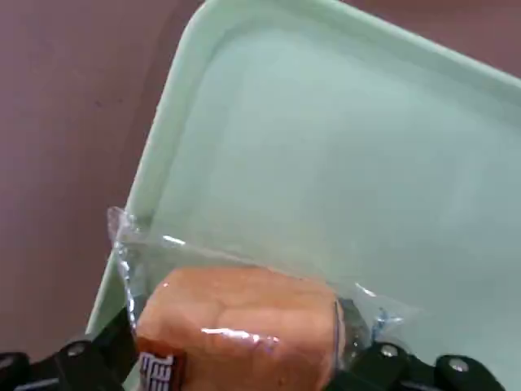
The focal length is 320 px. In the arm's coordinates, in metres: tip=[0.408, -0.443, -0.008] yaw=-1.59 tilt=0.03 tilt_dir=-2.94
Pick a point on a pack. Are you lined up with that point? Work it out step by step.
Pack: pixel (236, 326)
Going straight down, the gripper lands at: (245, 302)
Gap right in the picture: about 0.001 m
Gap up in the picture: about 0.017 m (measured parallel to the ground, though from here the point appears below the landing spot)
Picture right, in the arm's axes = (cos(yaw), sin(yaw)) = (cos(-1.59), sin(-1.59)) = (-0.019, -1.000)
Picture up, in the arm's axes = (-sin(yaw), cos(yaw)) = (1.000, -0.019)
Move = gap right * picture right + gap up * picture up = 0.001 * (-0.019, -1.000) + 0.017 * (1.000, -0.019) = (0.017, -0.001) m
Target = tip + move = (0.408, -0.443) + (0.017, -0.001) = (0.425, -0.444) m
Distance to move = sqrt(0.017^2 + (-0.001)^2) = 0.017 m
Lined up (within 0.02 m)? 0.017 < 0.02, so yes
